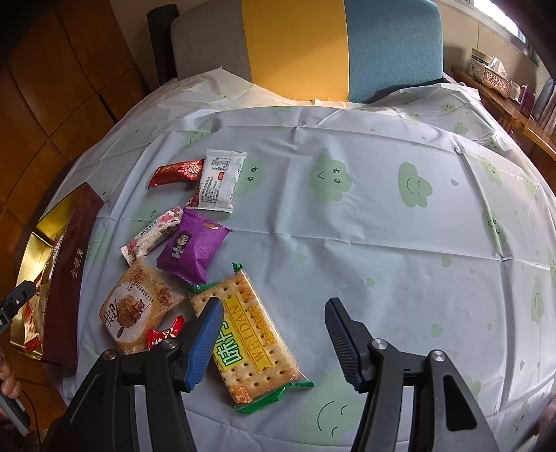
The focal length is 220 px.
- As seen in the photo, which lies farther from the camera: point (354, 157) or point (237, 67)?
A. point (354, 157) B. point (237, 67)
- B. point (237, 67)
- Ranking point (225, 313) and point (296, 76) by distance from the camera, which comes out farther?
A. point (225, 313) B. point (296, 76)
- B. point (296, 76)
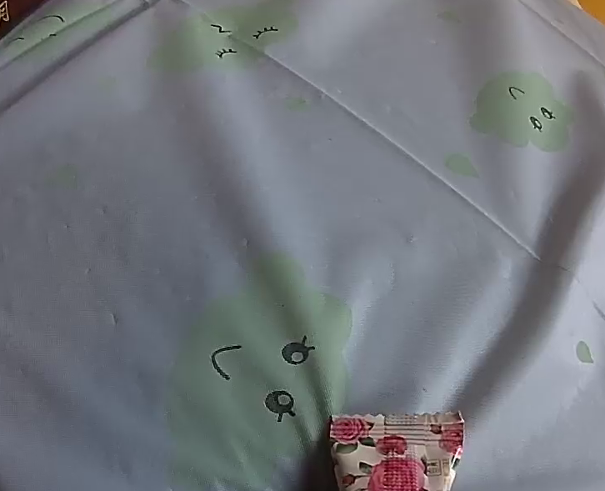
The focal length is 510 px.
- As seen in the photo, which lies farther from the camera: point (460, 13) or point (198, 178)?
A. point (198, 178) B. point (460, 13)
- B. point (460, 13)
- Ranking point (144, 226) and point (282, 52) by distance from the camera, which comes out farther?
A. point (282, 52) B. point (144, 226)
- A. point (282, 52)
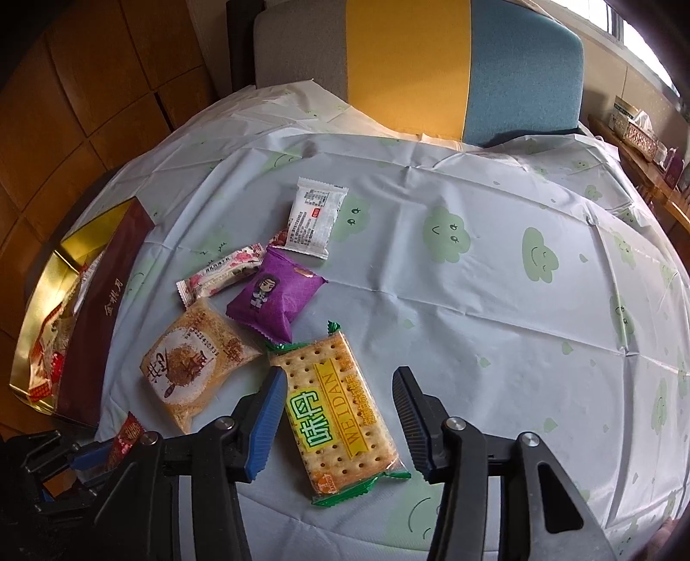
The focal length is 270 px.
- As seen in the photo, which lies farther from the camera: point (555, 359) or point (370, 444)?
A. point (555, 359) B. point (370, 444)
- A. point (555, 359)
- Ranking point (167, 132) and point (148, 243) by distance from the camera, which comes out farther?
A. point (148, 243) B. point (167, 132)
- B. point (167, 132)
